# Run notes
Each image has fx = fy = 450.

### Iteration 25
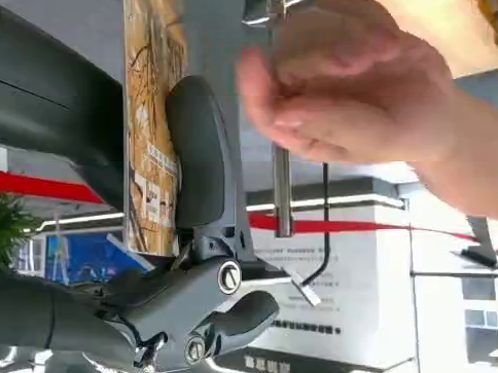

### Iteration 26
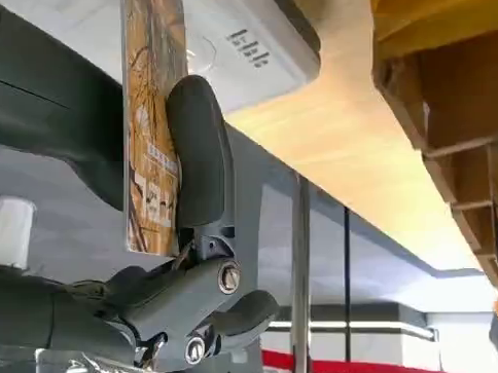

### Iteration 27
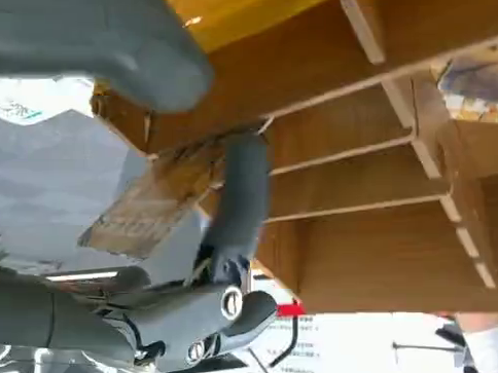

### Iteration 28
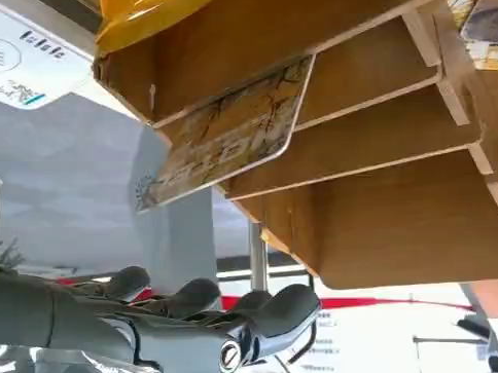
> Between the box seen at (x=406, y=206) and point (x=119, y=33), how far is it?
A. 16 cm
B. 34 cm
A. 16 cm
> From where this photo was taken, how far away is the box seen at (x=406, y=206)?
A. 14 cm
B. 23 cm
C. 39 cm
B. 23 cm
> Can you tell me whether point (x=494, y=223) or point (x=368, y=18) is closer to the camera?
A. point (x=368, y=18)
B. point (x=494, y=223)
A. point (x=368, y=18)
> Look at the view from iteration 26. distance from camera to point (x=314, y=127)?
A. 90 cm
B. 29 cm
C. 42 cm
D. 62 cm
B. 29 cm
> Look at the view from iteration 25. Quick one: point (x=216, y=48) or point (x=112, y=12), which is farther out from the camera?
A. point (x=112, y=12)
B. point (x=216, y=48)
A. point (x=112, y=12)
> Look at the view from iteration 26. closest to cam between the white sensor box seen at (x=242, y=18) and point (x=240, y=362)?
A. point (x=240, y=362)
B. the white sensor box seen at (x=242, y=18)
B. the white sensor box seen at (x=242, y=18)
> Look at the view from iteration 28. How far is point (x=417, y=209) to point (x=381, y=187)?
2 cm
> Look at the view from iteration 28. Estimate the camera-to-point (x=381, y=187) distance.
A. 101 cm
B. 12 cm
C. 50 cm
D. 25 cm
D. 25 cm
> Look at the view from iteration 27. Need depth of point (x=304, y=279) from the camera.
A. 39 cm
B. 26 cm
B. 26 cm
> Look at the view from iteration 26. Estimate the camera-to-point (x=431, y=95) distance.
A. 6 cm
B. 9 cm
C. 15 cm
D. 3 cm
C. 15 cm
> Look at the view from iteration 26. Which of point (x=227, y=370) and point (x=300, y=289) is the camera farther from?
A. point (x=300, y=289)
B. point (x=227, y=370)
A. point (x=300, y=289)
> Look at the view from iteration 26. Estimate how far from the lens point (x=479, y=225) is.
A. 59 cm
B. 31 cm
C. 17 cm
C. 17 cm
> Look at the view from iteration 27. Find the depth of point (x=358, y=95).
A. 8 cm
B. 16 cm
B. 16 cm
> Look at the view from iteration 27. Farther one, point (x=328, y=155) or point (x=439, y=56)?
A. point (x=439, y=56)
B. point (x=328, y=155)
B. point (x=328, y=155)
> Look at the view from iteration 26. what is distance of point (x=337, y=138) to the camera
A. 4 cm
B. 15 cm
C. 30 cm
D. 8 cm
C. 30 cm
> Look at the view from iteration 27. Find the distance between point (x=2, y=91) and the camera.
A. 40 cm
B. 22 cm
B. 22 cm
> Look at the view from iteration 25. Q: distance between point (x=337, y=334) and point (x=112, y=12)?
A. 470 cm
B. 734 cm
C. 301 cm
A. 470 cm
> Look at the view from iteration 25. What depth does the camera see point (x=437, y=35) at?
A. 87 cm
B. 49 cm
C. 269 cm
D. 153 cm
B. 49 cm
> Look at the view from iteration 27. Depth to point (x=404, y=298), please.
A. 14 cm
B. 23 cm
B. 23 cm
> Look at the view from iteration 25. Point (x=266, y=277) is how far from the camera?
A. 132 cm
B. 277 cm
A. 132 cm
